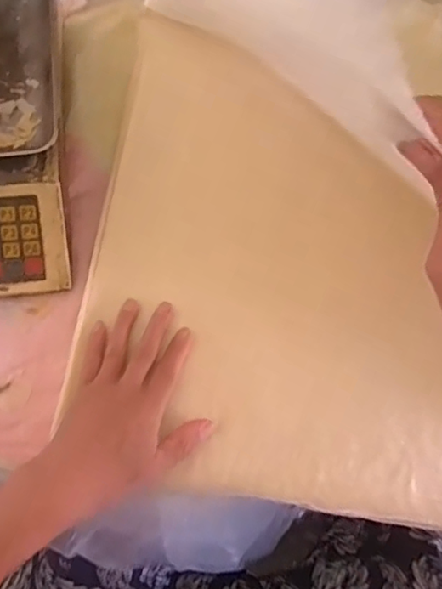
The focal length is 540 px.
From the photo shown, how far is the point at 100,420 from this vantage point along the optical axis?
400 millimetres

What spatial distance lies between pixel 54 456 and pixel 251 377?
0.557 feet

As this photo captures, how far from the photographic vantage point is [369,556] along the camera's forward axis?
532 millimetres

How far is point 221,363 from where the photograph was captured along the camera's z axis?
473mm

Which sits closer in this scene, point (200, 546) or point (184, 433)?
point (184, 433)

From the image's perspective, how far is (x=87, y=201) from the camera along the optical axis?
0.527 m

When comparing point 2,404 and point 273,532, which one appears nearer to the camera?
point 2,404

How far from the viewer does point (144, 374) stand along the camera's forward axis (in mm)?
437

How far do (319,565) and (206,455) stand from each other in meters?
0.198

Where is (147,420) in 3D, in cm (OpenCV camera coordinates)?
(-5.6, 8.9, 40.6)

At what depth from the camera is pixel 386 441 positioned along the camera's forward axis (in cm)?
45.1

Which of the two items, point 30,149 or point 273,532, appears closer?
point 30,149

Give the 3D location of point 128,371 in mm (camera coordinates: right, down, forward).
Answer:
(-76, 59, 437)

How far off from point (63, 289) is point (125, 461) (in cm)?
16.4

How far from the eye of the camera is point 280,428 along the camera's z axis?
44.9 cm

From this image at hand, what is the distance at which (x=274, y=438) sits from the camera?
1.456 feet

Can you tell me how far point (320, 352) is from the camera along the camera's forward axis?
1.586 ft

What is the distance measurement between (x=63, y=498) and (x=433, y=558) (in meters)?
0.323

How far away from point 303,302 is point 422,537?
220 mm

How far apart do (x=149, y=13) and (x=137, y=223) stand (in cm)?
26.1

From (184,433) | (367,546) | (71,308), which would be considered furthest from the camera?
(367,546)

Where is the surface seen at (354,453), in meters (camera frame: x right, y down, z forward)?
(0.096, 0.116, 0.443)

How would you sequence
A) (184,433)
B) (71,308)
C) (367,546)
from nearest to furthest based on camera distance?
(184,433) → (71,308) → (367,546)
